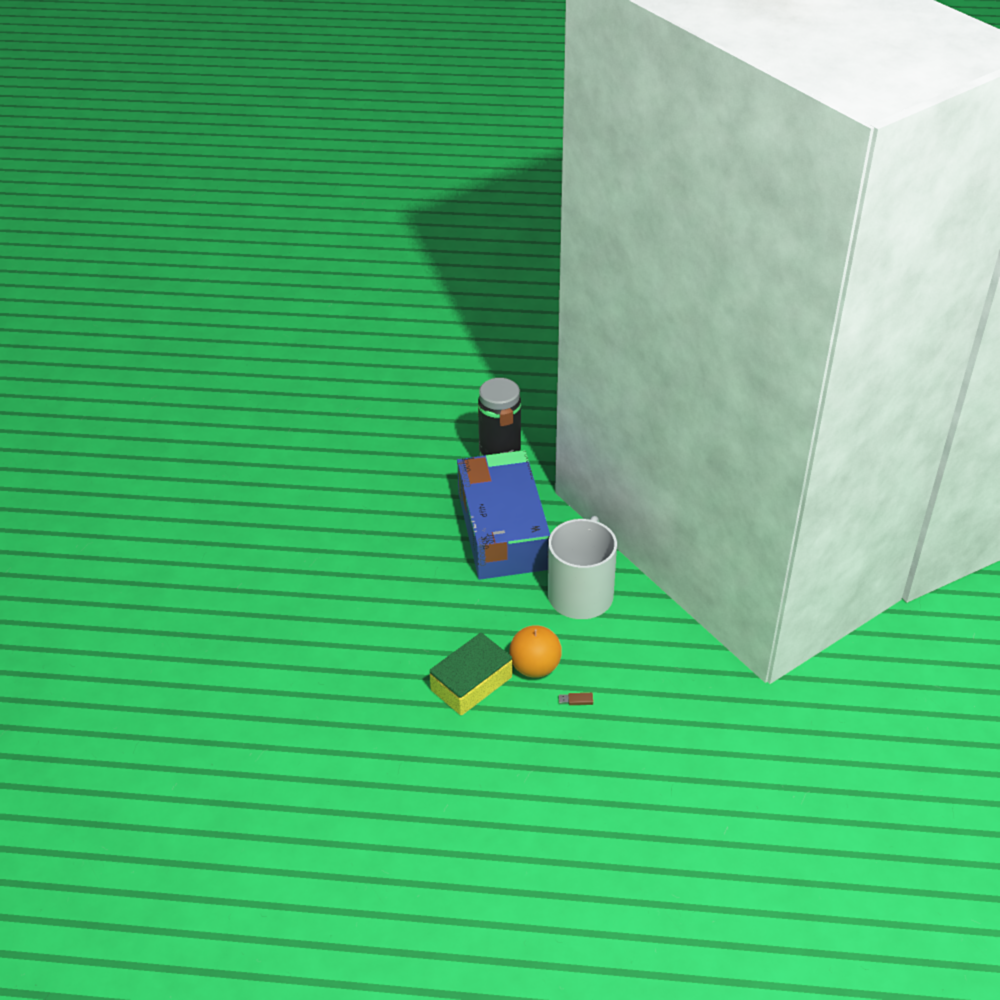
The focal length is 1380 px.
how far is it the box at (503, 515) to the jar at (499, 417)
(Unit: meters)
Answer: They're about 0.15 m apart.
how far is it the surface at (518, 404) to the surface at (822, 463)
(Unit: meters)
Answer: They're about 0.55 m apart.
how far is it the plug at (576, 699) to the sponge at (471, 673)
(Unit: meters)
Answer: They're about 0.13 m apart.
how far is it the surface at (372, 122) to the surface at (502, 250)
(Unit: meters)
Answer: They're about 0.53 m apart.
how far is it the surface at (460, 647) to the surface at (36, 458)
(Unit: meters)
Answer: They're about 0.76 m apart.
